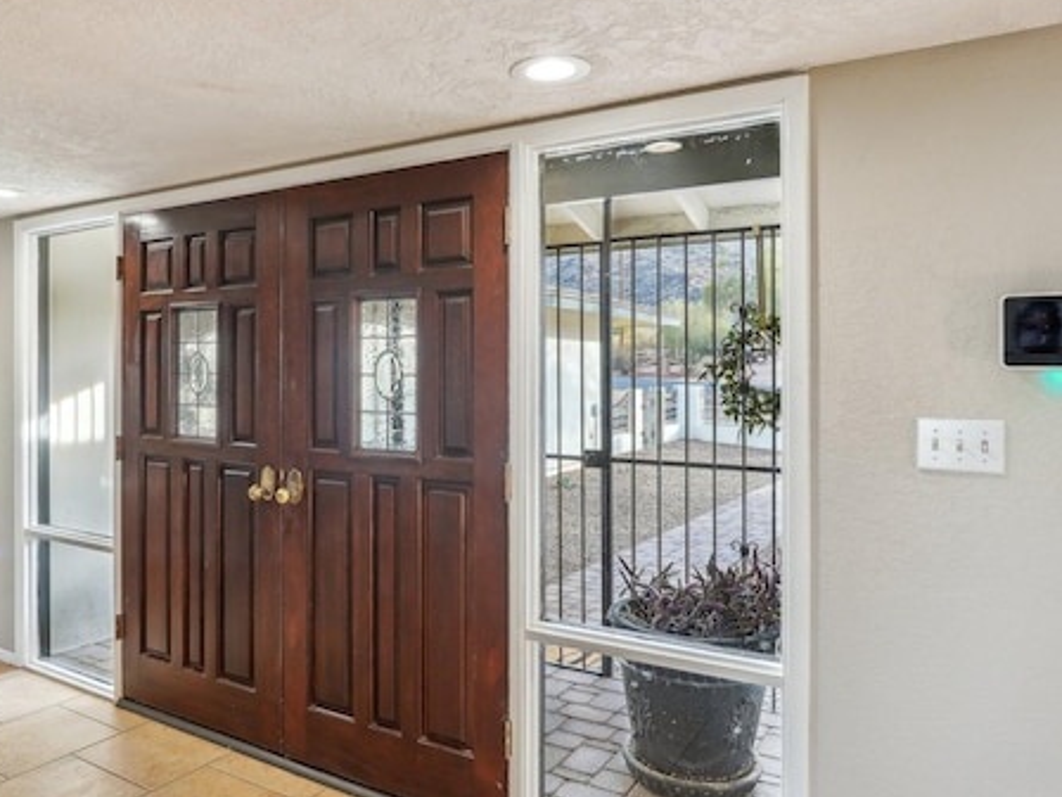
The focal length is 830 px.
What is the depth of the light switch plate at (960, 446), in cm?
182.0
